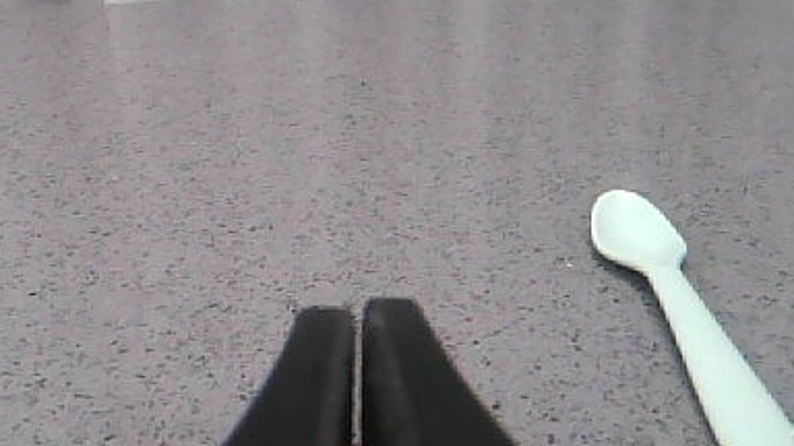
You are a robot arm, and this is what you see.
How much space is there between your fingertips and the spoon at pixel (704, 362)? Measure in centimetres. A rough figure will do. Don't use digits.
Twenty-two centimetres.
